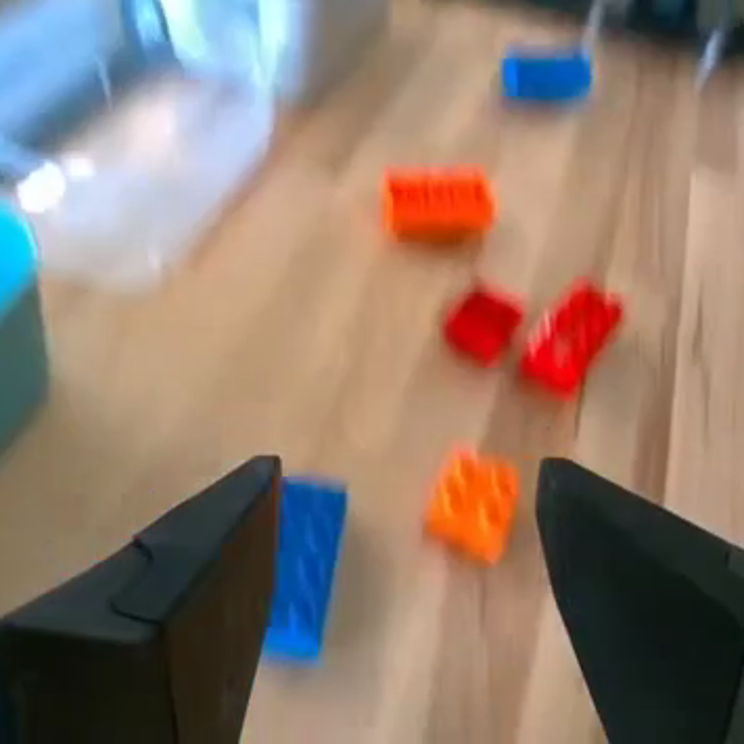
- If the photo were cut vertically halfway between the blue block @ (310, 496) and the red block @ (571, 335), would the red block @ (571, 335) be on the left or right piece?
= right
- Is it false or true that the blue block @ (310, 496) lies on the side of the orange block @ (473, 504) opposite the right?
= true
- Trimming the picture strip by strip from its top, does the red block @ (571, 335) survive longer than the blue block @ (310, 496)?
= no
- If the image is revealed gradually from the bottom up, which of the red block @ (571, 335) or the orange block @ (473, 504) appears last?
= the red block
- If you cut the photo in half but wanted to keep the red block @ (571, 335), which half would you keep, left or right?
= right
